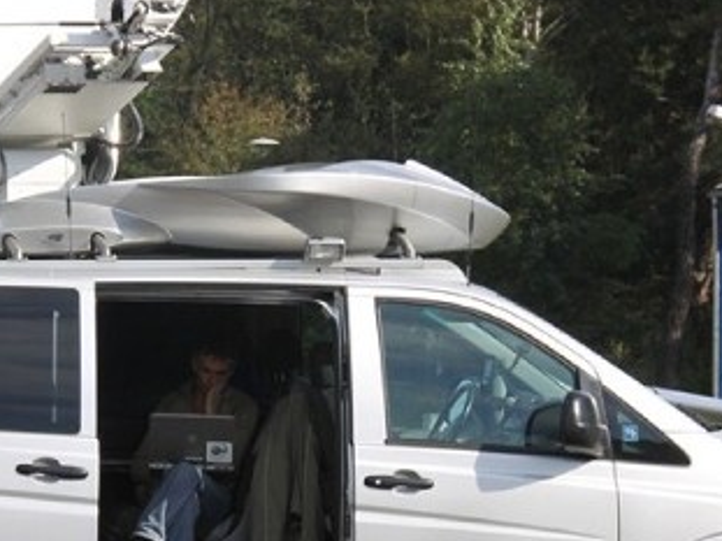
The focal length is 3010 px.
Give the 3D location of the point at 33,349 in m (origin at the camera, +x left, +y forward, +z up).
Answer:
(1.30, 11.91, -0.31)

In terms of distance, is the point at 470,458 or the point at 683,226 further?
the point at 683,226

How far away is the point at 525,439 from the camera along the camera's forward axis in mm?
12233

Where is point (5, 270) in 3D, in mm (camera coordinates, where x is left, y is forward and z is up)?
(1424, 12005, 0)

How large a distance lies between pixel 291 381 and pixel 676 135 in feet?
172

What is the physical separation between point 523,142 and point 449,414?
49760 millimetres

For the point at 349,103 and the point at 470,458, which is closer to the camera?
the point at 470,458

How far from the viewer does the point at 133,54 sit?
14.5 metres

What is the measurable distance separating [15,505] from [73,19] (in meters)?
3.91

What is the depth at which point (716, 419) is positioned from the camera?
18.8m

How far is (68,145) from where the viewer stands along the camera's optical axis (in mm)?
14984

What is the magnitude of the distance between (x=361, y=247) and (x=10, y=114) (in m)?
2.52

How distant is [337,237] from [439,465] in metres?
1.18

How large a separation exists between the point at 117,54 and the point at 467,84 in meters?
48.5

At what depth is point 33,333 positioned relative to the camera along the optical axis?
469 inches

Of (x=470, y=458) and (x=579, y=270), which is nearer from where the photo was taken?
(x=470, y=458)

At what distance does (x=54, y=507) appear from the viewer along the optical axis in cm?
1178

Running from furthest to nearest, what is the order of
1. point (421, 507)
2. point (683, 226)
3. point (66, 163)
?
1. point (683, 226)
2. point (66, 163)
3. point (421, 507)

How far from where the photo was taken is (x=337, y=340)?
39.9 feet

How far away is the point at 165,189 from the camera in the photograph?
1260 cm

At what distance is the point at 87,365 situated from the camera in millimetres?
11956

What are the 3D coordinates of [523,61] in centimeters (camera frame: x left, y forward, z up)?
(-337, 6266, 434)

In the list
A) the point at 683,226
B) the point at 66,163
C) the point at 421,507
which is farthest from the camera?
the point at 683,226
